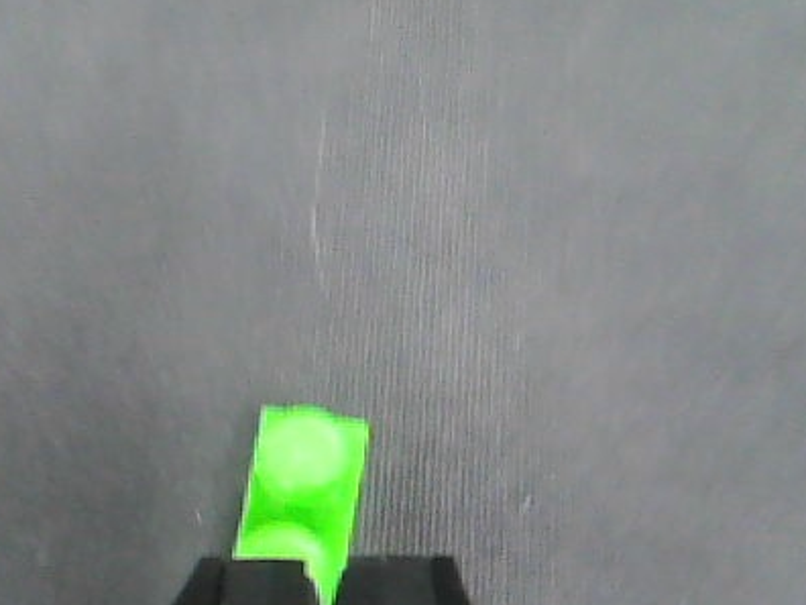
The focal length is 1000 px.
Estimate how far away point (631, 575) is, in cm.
30.1
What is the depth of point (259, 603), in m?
0.101
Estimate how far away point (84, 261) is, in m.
0.341
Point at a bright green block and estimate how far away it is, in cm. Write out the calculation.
Pixel: (312, 453)
Edge pixels: (246, 500), (352, 520)
Apparent size = sqrt((352 - 246)**2 + (520 - 500)**2) = 108 px
True size ~ 3.0 cm
Distance from the camera = focal length * true size / apparent size = 1000 * 3.0 / 108 = 27.8 cm
